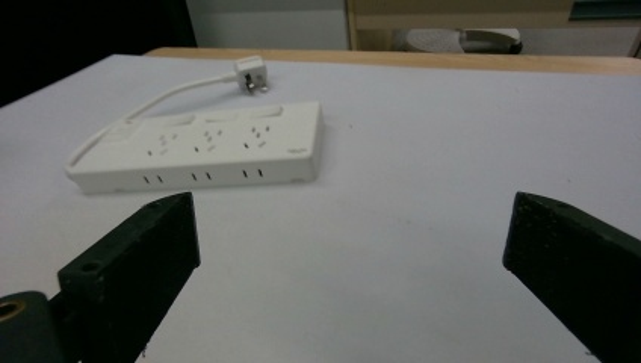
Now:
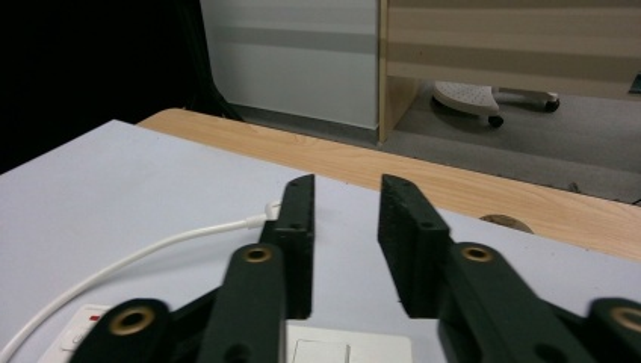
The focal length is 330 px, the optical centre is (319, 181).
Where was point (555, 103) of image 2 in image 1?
[518, 45]
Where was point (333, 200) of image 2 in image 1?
[284, 71]
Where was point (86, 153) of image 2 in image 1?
[97, 74]
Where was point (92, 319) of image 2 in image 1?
[127, 123]
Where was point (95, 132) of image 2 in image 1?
[101, 63]
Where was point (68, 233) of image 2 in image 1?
[97, 111]
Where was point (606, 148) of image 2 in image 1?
hidden
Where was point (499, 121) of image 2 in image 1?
hidden
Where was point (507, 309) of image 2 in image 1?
on the gripper
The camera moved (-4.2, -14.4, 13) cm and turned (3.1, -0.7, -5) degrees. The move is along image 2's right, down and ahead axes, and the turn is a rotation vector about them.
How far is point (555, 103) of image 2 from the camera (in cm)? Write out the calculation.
Same point in image 1: (518, 45)
Lens distortion: small
Corrected for the turn = (518, 45) rotated by (-3.1, 0.7, 5) degrees = (530, 82)
Parallax in x = 530 - 555 = -25 px
Pixels from centre = 530 - 319 = 211 px
Depth = (focal length * move right - pixels from centre * move ahead) / parallax = (330 * (-4.2) - 211 * 13) / (-25) = (-1386 - 2743) / (-25) = -4129 / (-25) = 165.2 cm
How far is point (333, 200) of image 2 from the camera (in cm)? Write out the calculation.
Same point in image 1: (284, 71)
Lens distortion: small
Corrected for the turn = (284, 71) rotated by (-3.1, 0.7, 5) degrees = (297, 88)
Parallax in y = 88 - 200 = -112 px
Pixels from centre = 88 - 181 = -93 px
Depth = (focal length * move down - pixels from centre * move ahead) / parallax = (330 * (-14.4) - (-93) * 13) / (-112) = (-4752 - (-1209)) / (-112) = -3543 / (-112) = 31.6 cm
